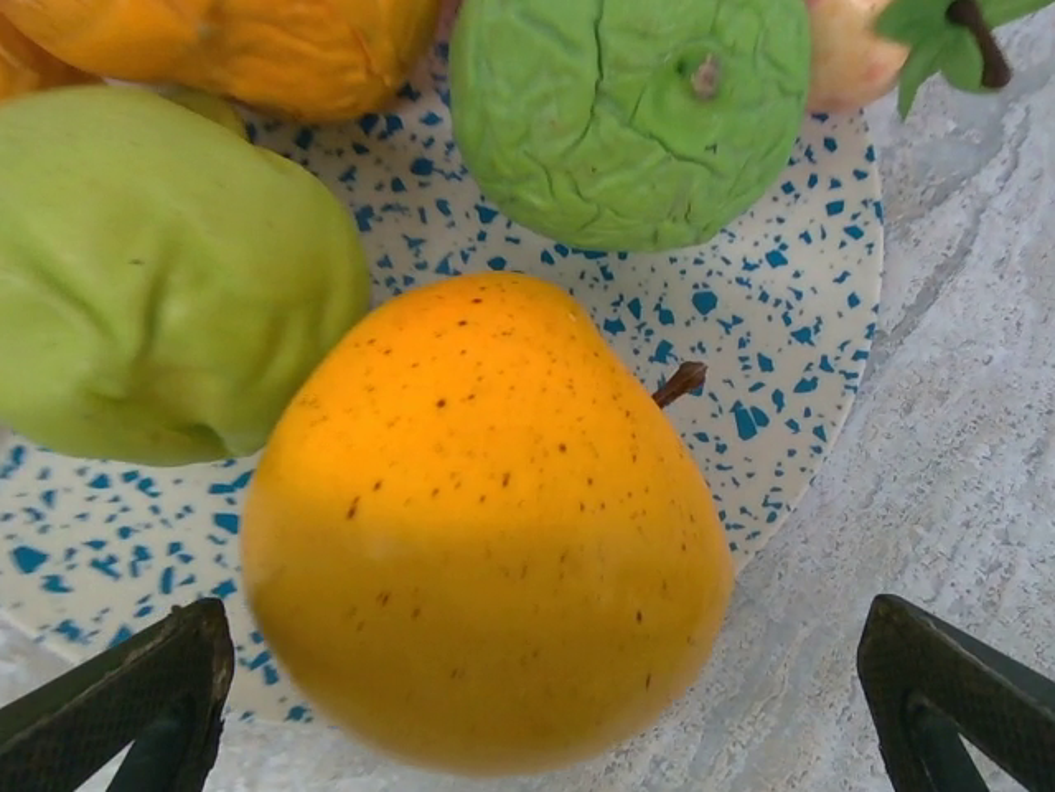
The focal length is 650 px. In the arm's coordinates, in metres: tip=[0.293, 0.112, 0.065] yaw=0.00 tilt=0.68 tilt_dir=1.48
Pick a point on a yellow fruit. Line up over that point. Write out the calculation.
Yellow fruit: at (487, 530)
Where the gripper would land: (547, 632)
Offset right in the picture: about -0.009 m
Offset up in the picture: about 0.014 m
Picture right, in the arm's axes = (cos(yaw), sin(yaw)) = (cos(0.00), sin(0.00)) = (1.000, 0.000)
Picture up, in the arm's axes = (-sin(yaw), cos(yaw)) = (0.000, 1.000)
Move = offset right * picture right + offset up * picture up = -0.009 * (1.000, 0.000) + 0.014 * (0.000, 1.000) = (-0.009, 0.014) m
New position = tip + move = (0.293, 0.112) + (-0.009, 0.014) = (0.284, 0.126) m
Length of the move = sqrt((-0.009)^2 + 0.014^2) = 0.017 m
Lined up before the move (within 0.02 m)? 0.017 < 0.02, so yes
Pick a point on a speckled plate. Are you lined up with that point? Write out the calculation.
Speckled plate: at (775, 314)
Where the gripper would land: (547, 632)
Offset right in the picture: about 0.062 m
Offset up in the picture: about 0.070 m
Picture right, in the arm's axes = (cos(yaw), sin(yaw)) = (cos(0.00), sin(0.00)) = (1.000, 0.000)
Picture up, in the arm's axes = (-sin(yaw), cos(yaw)) = (0.000, 1.000)
Move = offset right * picture right + offset up * picture up = 0.062 * (1.000, 0.000) + 0.070 * (0.000, 1.000) = (0.062, 0.070) m
New position = tip + move = (0.293, 0.112) + (0.062, 0.070) = (0.355, 0.182) m
Length of the move = sqrt(0.062^2 + 0.070^2) = 0.094 m
Lined up (within 0.02 m)? 0.094 >= 0.02, so no
